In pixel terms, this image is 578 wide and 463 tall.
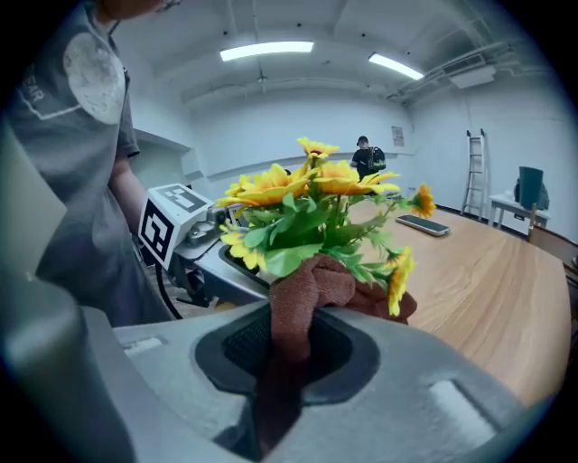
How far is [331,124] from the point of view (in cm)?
253.9

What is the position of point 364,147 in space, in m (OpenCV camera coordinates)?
(1.370, -1.577, 2.132)

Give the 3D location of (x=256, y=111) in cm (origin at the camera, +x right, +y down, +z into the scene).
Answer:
(-74.5, -256.7, 229.9)

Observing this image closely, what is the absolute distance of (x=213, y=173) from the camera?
263.4 cm

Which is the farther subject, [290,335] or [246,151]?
[246,151]

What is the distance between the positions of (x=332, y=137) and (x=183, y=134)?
123.85 inches

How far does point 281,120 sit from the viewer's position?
2.430 metres

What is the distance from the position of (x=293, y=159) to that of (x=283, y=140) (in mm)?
462

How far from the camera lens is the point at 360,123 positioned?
8.402 ft

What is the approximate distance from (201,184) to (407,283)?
349.6 cm

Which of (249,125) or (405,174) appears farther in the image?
(405,174)

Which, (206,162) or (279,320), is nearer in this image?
(279,320)

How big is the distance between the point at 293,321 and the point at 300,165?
3152mm

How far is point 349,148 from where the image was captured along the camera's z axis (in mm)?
2756

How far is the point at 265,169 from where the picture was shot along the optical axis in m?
2.799

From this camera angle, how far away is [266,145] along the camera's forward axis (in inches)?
101.75

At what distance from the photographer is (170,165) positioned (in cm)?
236.6

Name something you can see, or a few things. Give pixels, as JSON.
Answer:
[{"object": "brown cloth", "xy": [302, 293]}]
